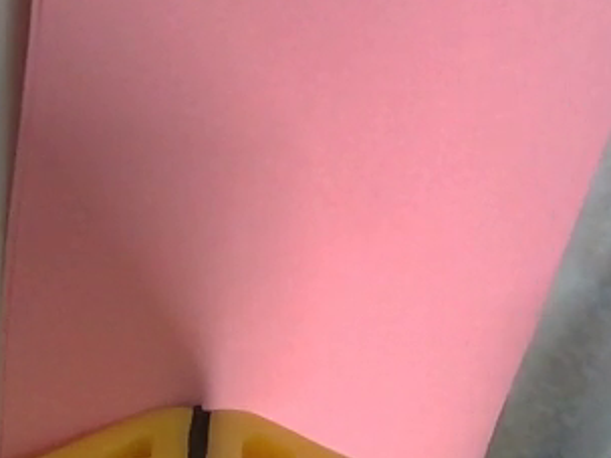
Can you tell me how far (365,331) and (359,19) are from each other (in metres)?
0.043

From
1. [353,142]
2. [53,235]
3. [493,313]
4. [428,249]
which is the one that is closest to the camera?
[53,235]

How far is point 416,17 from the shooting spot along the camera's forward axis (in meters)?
0.085

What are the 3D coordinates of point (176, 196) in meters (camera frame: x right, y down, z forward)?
(-0.012, -0.003, 0.070)

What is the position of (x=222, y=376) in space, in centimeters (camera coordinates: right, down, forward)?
(-0.9, 1.6, 8.8)

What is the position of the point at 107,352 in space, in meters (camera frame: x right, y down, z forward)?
(-0.018, 0.011, 0.073)

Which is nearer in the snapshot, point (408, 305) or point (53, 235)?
point (53, 235)

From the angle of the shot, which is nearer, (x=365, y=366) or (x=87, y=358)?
(x=87, y=358)

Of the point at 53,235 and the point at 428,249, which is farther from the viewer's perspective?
the point at 428,249

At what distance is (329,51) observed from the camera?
0.255 feet

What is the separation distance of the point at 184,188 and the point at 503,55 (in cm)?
4.9

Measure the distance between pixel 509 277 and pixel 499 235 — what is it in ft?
0.038

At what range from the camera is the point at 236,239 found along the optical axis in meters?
0.079

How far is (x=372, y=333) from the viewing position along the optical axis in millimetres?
106

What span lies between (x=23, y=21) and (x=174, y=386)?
4.4 centimetres

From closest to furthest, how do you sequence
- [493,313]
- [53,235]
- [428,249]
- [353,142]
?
[53,235] → [353,142] → [428,249] → [493,313]

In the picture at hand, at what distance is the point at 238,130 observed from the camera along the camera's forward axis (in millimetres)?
73

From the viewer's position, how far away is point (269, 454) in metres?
0.083

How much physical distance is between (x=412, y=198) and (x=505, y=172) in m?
0.021

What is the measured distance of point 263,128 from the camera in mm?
75

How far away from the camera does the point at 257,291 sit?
0.279 ft

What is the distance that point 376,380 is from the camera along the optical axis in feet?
0.368

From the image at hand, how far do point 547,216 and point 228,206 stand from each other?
0.070m
